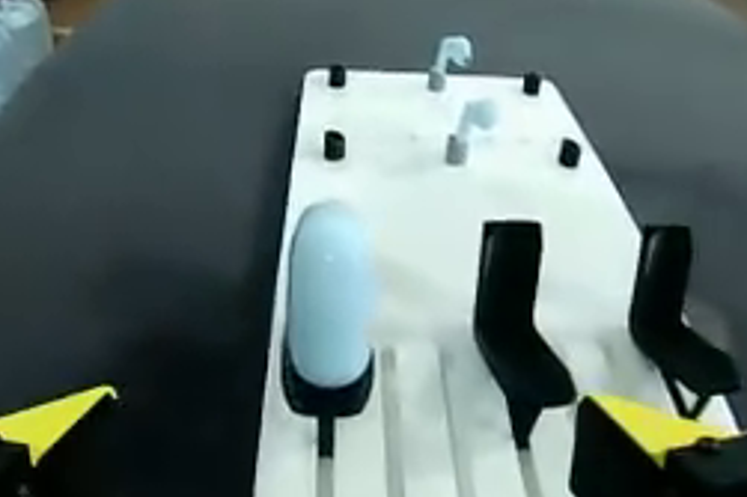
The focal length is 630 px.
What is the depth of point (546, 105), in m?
0.364
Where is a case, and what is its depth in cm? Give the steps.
Position in the image: (331, 293)
Opposite edges: (324, 390), (336, 203)
Size in pixels = √((336 - 324)² + (390 - 203)²) = 187 px
Real size ≈ 5.1 cm
Depth = focal length × real size / size in pixels = 630 × 5.1 / 187 = 17.2 cm
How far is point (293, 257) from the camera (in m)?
0.168
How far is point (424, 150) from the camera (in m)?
0.315
